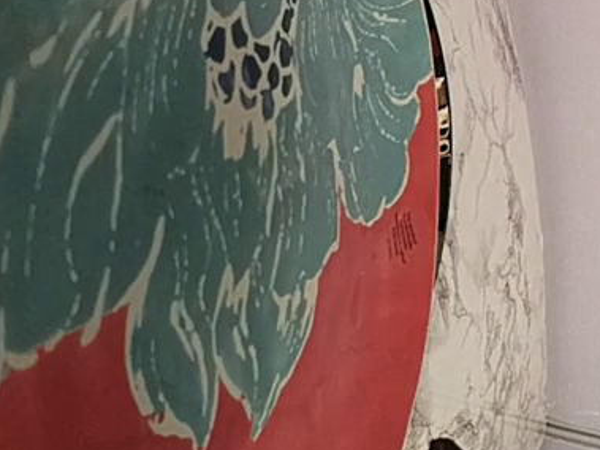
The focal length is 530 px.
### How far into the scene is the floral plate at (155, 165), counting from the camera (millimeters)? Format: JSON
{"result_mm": 119}

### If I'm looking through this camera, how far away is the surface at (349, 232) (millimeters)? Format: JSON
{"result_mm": 182}

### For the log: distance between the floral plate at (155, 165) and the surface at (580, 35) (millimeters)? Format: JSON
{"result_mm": 392}

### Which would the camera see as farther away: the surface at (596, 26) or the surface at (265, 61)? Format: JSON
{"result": "surface at (596, 26)"}

